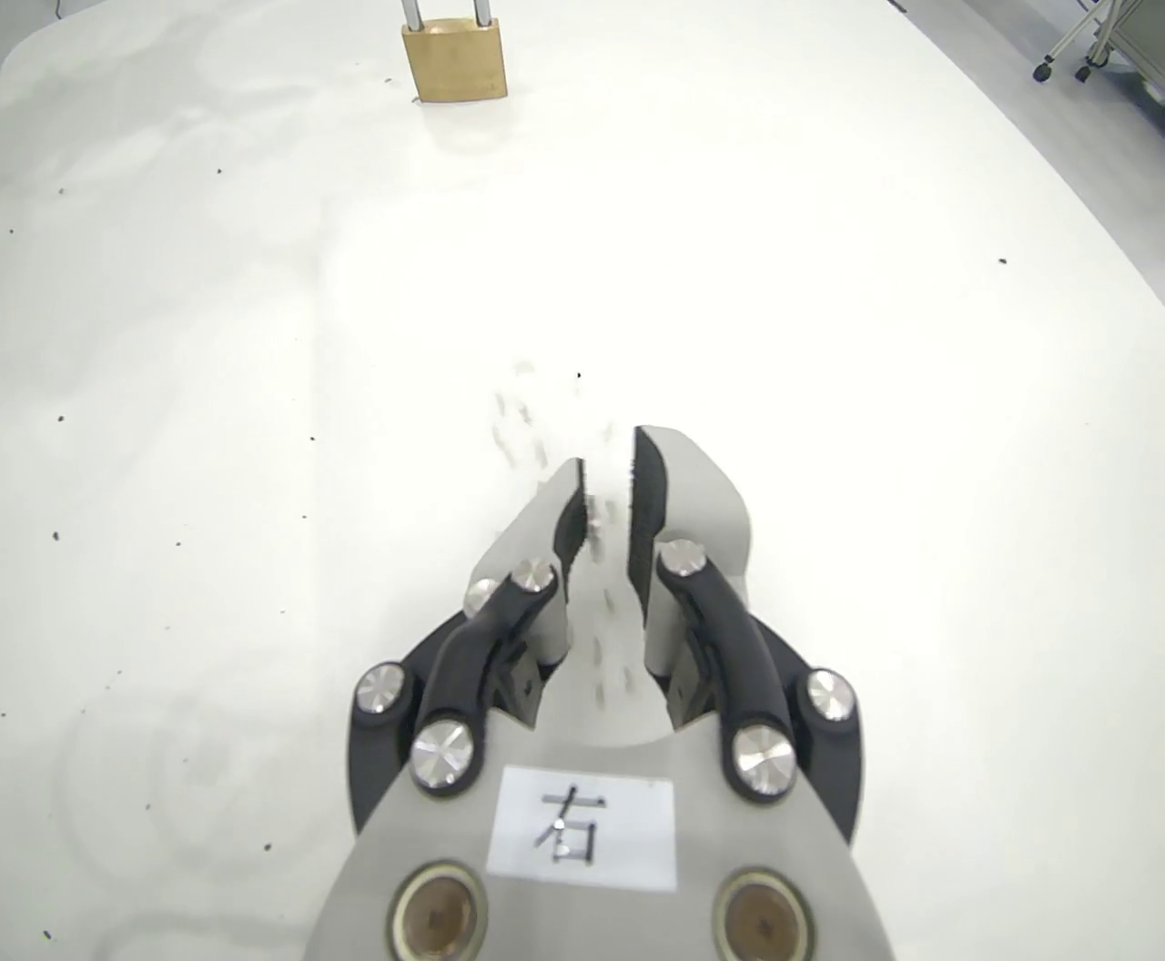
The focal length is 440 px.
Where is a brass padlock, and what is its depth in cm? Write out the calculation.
Pixel: (453, 61)
Endpoints: (406, 52), (502, 48)
Size in the image = √((502 - 406)² + (52 - 48)²) = 96 px
Actual size ≈ 4.6 cm
Distance from the camera = focal length × actual size / size in the image = 440 × 4.6 / 96 = 21.1 cm
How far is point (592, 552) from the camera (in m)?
0.145
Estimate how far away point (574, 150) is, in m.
0.208
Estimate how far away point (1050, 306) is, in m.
0.194
